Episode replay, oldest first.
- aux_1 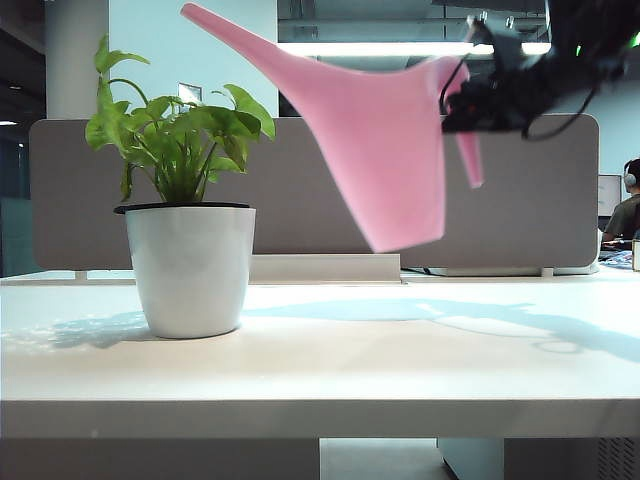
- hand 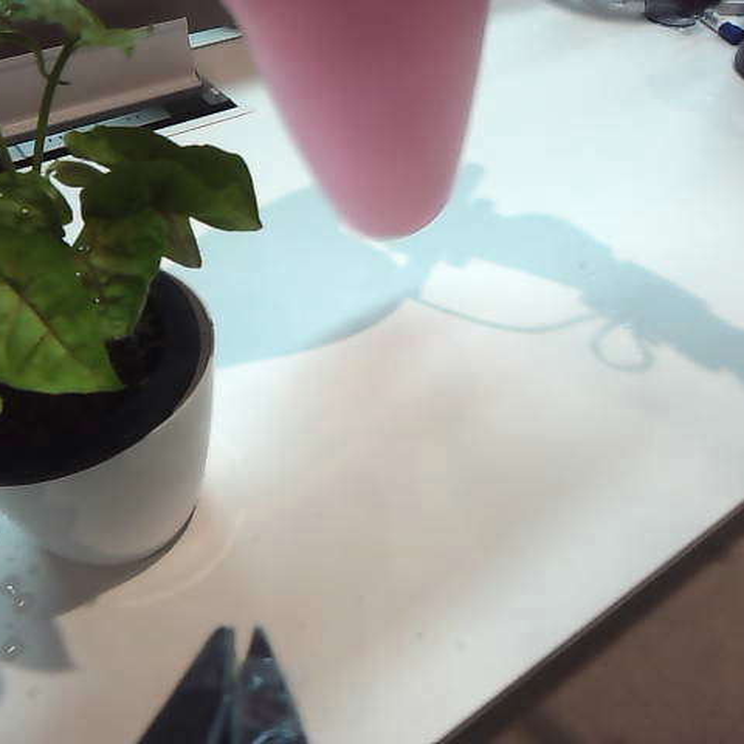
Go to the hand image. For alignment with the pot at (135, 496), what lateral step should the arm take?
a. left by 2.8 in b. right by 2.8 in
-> a.
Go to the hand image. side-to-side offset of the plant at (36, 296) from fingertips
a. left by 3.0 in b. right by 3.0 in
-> a.
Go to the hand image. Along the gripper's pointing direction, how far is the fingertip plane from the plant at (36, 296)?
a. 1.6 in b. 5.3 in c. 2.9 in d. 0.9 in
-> b.
